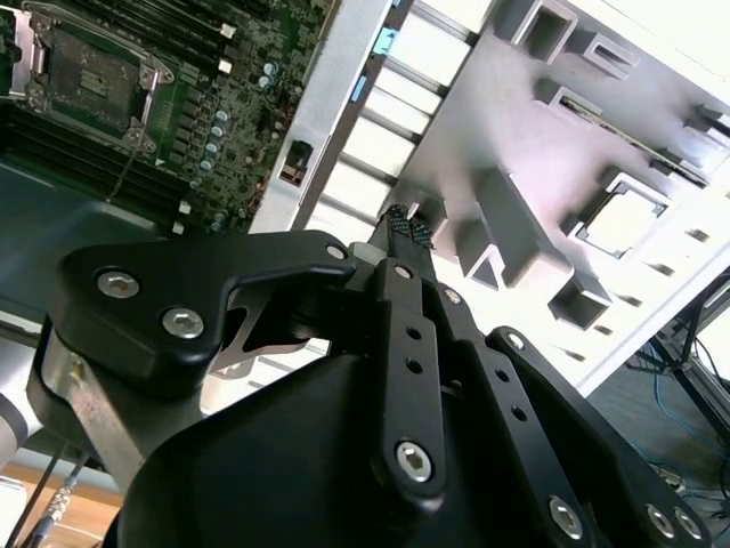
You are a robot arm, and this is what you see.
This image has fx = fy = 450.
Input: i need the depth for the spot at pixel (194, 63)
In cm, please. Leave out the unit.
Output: 31.1
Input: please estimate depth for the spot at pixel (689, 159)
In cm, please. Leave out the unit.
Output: 34.9
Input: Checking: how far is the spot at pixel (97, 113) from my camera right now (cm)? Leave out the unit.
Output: 33.1
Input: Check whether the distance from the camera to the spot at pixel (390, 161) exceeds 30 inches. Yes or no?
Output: no
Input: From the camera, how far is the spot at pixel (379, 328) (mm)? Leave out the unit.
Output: 92
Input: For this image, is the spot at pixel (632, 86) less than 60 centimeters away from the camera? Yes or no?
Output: yes
